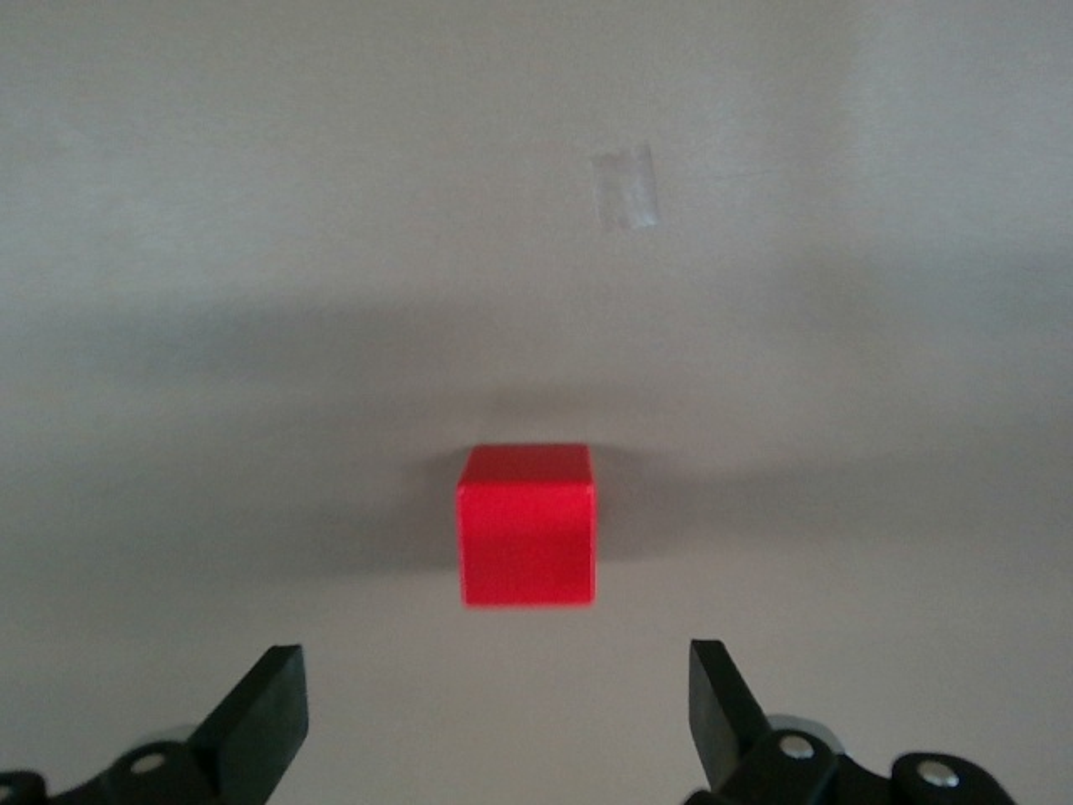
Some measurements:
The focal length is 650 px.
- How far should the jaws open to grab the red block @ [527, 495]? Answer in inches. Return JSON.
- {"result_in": 1.9}
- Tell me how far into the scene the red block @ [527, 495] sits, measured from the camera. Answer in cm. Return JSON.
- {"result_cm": 23.3}
